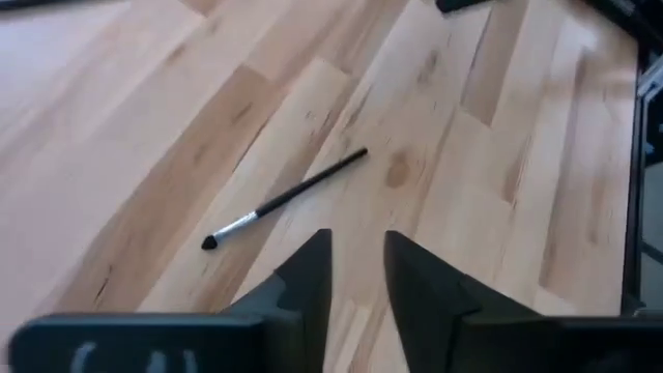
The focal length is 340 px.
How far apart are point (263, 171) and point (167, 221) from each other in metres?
0.07

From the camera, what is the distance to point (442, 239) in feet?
0.89

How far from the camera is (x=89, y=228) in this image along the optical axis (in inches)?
7.73

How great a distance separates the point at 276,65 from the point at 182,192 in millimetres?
126

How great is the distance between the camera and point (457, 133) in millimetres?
313

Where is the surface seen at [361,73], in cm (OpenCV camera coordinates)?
(2.4, -10.3, 29.9)

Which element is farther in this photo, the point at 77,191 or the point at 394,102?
the point at 394,102

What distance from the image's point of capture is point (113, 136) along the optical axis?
216 millimetres

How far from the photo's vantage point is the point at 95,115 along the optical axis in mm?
217

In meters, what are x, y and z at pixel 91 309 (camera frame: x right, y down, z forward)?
(-0.135, 0.067, 0.185)

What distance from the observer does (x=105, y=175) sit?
0.21 m

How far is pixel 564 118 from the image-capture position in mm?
371

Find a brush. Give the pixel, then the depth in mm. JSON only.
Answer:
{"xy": [285, 197], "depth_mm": 239}

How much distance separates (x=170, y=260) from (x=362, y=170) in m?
0.15

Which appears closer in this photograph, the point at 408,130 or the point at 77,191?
the point at 77,191

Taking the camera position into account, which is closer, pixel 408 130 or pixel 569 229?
pixel 408 130

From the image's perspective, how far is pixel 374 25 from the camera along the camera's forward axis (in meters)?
0.32

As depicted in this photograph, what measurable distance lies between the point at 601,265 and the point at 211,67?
393mm
